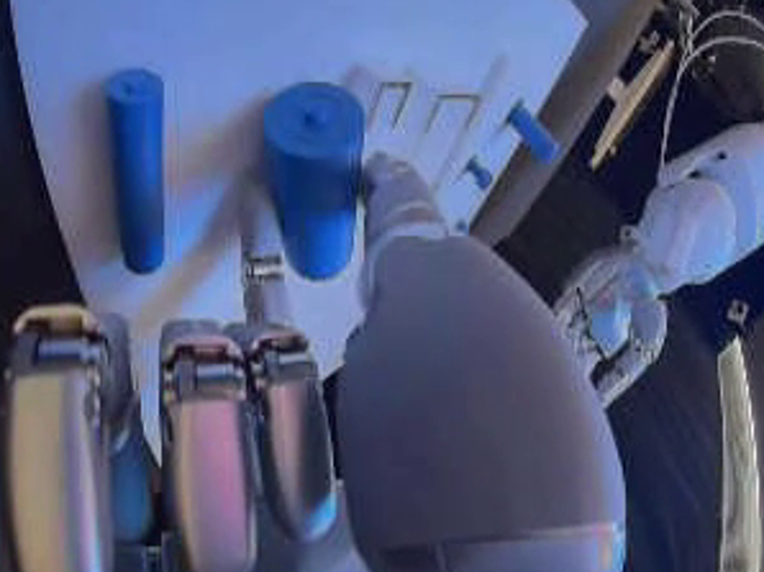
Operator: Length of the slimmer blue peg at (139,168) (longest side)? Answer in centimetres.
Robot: 4.8
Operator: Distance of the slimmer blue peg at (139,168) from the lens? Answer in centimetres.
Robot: 7.5
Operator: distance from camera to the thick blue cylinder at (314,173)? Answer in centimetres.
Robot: 10.3
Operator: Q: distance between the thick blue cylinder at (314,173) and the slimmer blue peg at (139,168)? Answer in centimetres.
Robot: 5.0
